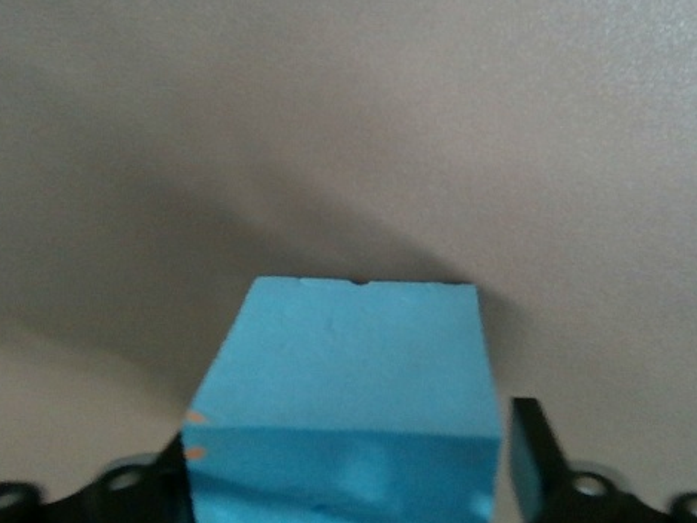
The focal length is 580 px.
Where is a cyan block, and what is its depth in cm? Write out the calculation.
Position in the image: (341, 434)
Edge pixels: (186, 422), (498, 422)
Size in the image = 498 - 186 = 312 px
True size ≈ 5.7 cm
Distance = focal length · true size / size in the image = 580 · 5.7 / 312 = 10.6 cm
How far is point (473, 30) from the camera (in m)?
0.133
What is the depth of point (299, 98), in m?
0.140
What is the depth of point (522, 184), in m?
0.148
